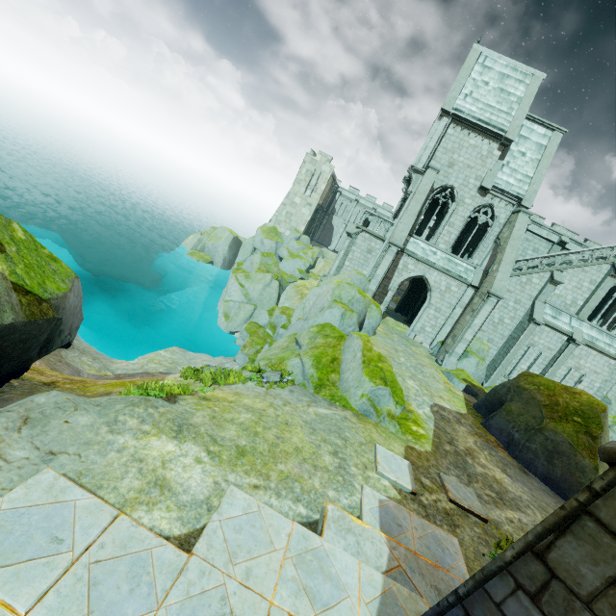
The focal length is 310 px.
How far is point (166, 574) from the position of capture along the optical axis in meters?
3.58

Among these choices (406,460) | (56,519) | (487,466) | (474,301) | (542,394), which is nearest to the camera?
(56,519)

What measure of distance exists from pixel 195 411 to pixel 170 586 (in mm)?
3431

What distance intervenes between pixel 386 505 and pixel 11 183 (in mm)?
95617

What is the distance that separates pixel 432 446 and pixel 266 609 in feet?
26.3

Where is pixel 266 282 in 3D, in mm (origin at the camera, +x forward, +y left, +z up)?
(29453, 4004, 2439)

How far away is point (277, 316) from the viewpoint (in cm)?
2652

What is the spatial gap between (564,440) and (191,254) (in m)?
44.1

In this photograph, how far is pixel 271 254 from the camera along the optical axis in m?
31.8

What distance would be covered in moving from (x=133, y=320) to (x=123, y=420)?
2622 centimetres

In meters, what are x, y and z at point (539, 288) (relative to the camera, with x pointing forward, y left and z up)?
(23.75, -17.85, 1.52)

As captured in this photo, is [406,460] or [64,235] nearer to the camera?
[406,460]

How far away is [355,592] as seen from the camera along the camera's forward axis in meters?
4.30

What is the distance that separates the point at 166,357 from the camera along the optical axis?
1880 cm

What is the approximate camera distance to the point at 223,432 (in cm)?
629

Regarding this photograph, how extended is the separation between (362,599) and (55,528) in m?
3.99

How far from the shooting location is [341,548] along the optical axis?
4.81 m

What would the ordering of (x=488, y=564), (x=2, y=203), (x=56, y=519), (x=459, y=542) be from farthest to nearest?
(x=2, y=203) → (x=459, y=542) → (x=56, y=519) → (x=488, y=564)

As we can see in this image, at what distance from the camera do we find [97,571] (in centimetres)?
333

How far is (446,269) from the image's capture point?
23.3 meters

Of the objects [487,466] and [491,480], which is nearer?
[491,480]

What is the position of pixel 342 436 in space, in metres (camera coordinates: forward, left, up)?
(7.90, -0.88, -3.30)

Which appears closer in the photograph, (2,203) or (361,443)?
(361,443)
